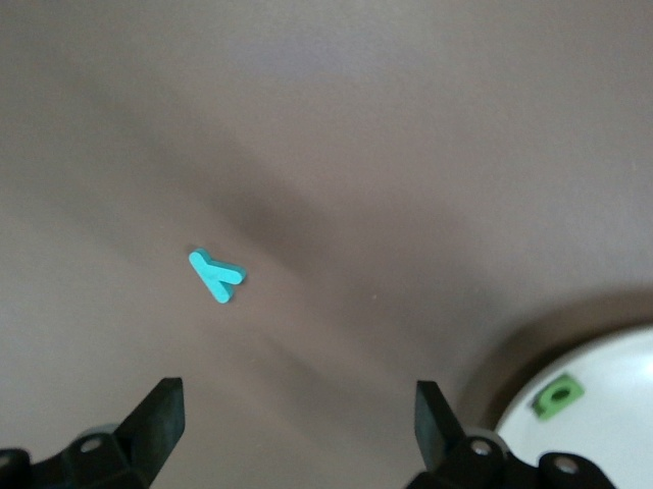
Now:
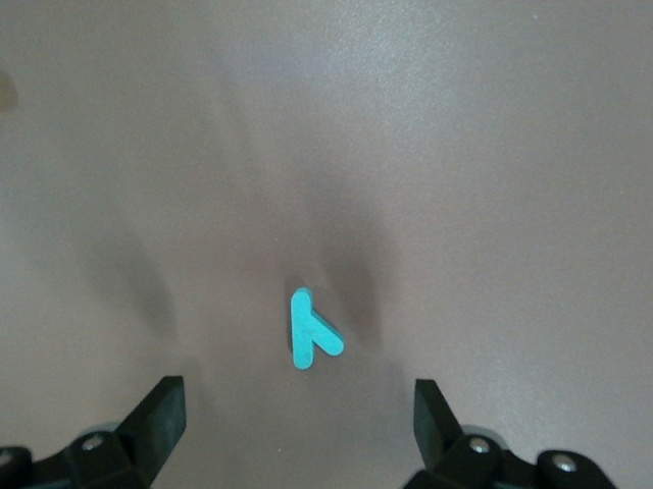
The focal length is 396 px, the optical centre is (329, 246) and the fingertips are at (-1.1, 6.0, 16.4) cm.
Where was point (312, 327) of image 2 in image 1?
[214, 272]
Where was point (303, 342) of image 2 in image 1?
[214, 284]
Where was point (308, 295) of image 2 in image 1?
[199, 253]
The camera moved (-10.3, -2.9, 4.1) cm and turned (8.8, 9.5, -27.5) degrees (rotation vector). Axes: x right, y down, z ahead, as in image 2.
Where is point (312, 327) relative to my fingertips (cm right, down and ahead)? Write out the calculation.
In image 1: (214, 272)
Lens distortion: small
Without the rotation = (214, 272) rotated by (-8.8, -9.5, 27.5) degrees = (125, 258)
Shift in x = 125 - 312 = -187 px
Pixels from centre = 125 - 329 = -204 px
Depth = (focal length * move right - pixels from centre * move ahead) / shift = (396 * (-10.3) - (-204) * 4.1) / (-187) = (-4078.8 - (-836.4)) / (-187) = -3242.4 / (-187) = 17.3 cm
Right of the camera = (x - centre x) * depth / focal length = (312 - 329) * 17.3 / 396 = -0.7 cm
Down from the camera = (y - centre y) * depth / focal length = (327 - 246) * 17.3 / 396 = 3.5 cm
Offset = (right, down, depth) - fingertips = (-0.7, 3.5, 17.3) - (-1.1, 6.0, 16.4) = (0.4, -2.5, 0.9) cm
Between the fingers? no
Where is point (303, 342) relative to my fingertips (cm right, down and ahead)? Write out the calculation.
In image 1: (214, 284)
Lens distortion: small
Without the rotation = (214, 284) rotated by (-8.8, -9.5, 27.5) degrees = (118, 270)
Shift in x = 118 - 303 = -185 px
Pixels from centre = 118 - 329 = -211 px
Depth = (focal length * move right - pixels from centre * move ahead) / shift = (396 * (-10.3) - (-211) * 4.1) / (-185) = (-4078.8 - (-865.1)) / (-185) = -3213.7 / (-185) = 17.4 cm
Right of the camera = (x - centre x) * depth / focal length = (303 - 329) * 17.4 / 396 = -1.1 cm
Down from the camera = (y - centre y) * depth / focal length = (342 - 246) * 17.4 / 396 = 4.2 cm
Offset = (right, down, depth) - fingertips = (-1.1, 4.2, 17.4) - (-1.1, 6.0, 16.4) = (0.0, -1.8, 1.0) cm
Between the fingers? maybe
